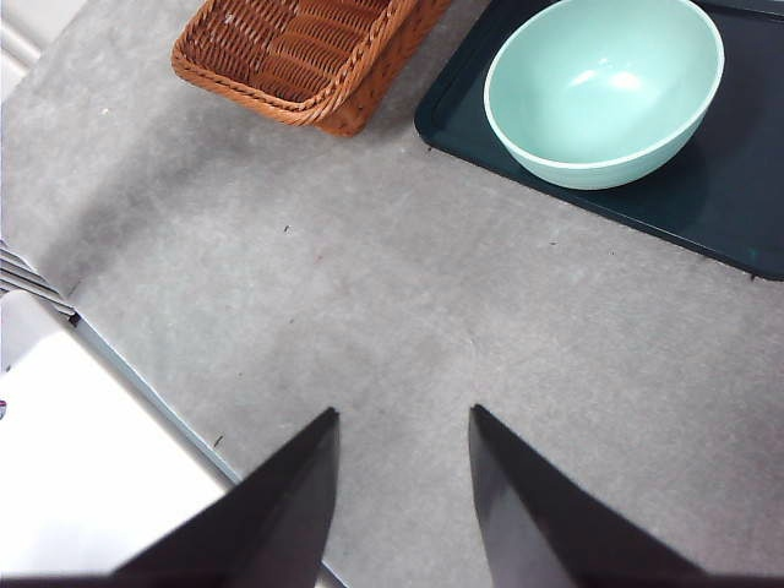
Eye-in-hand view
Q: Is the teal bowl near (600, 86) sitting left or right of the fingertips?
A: Right, no doubt.
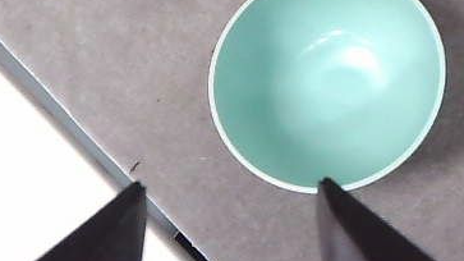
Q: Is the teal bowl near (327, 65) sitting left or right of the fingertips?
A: Right, no doubt.
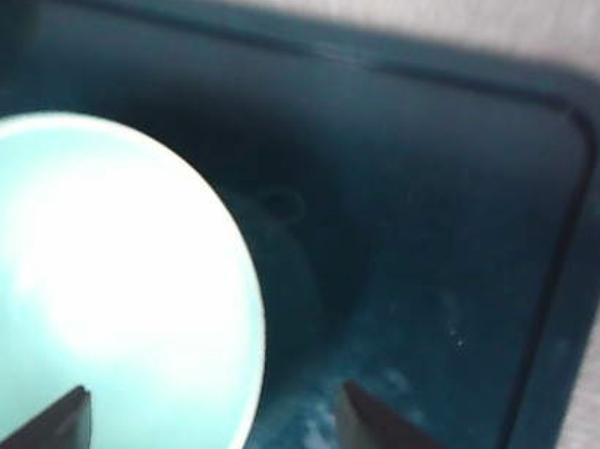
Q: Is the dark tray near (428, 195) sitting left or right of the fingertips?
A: Right, no doubt.
